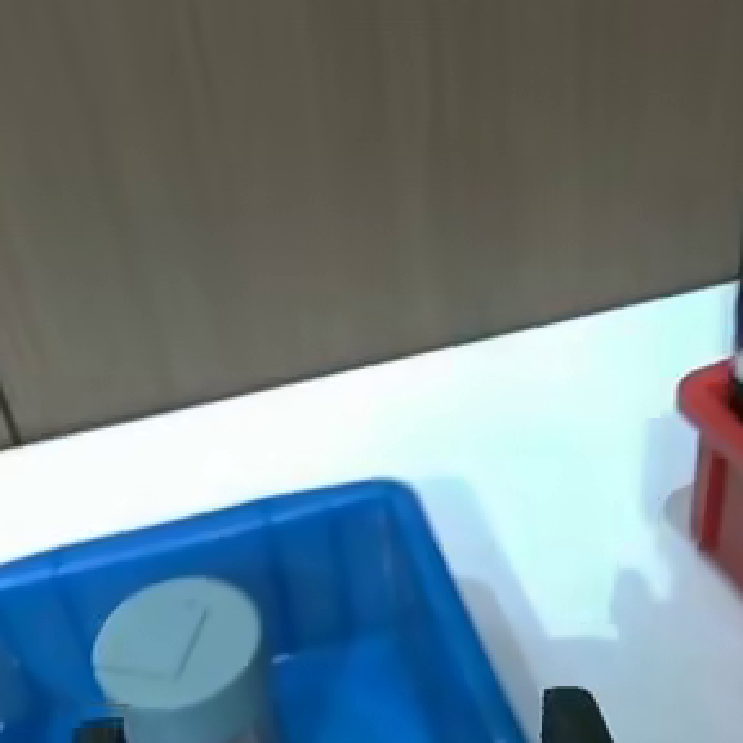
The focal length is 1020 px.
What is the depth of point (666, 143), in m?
0.517
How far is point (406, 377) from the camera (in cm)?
54.2
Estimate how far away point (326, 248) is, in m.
0.509
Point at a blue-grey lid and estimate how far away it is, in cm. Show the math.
Pixel: (181, 648)
Opposite edges: (94, 670), (263, 659)
Span in pixels = √((263 - 94)² + (670 - 659)²) = 169 px
True span ≈ 4.8 cm
Distance = focal length · true span / span in pixels = 1020 · 4.8 / 169 = 29.0 cm
